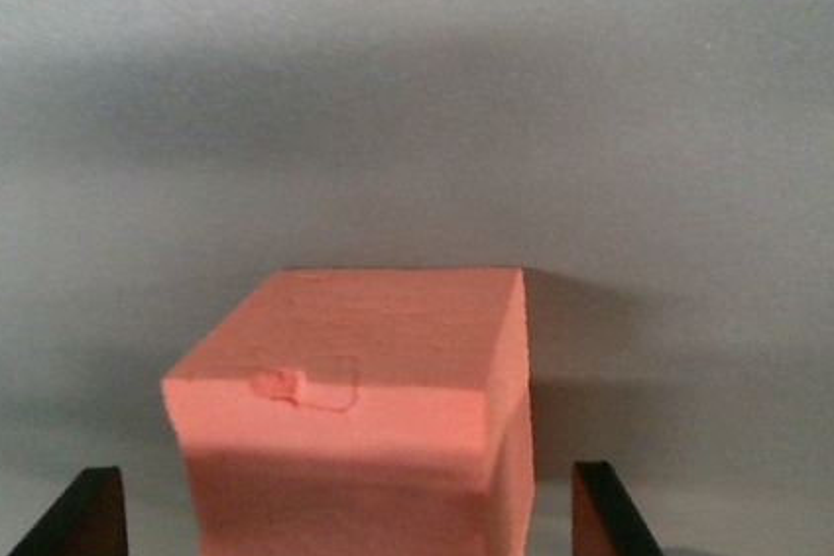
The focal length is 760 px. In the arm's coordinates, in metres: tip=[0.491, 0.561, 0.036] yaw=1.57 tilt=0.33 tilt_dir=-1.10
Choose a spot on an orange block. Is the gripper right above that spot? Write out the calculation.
Orange block: at (357, 474)
Going straight down, the gripper lands at: (350, 478)
Offset right in the picture ≈ 0.012 m
Offset up in the picture ≈ 0.023 m
Picture right, in the arm's axes = (cos(yaw), sin(yaw)) = (cos(1.57), sin(1.57)) = (0.001, 1.000)
Picture up, in the arm's axes = (-sin(yaw), cos(yaw)) = (-1.000, 0.001)
Move = offset right * picture right + offset up * picture up = 0.012 * (0.001, 1.000) + 0.023 * (-1.000, 0.001) = (-0.023, 0.012) m
Goal = tip + move = (0.491, 0.561) + (-0.023, 0.012) = (0.468, 0.573) m
Distance to move = sqrt((-0.023)^2 + 0.012^2) = 0.026 m
Lined up (within 0.02 m)? 0.026 >= 0.02, so no
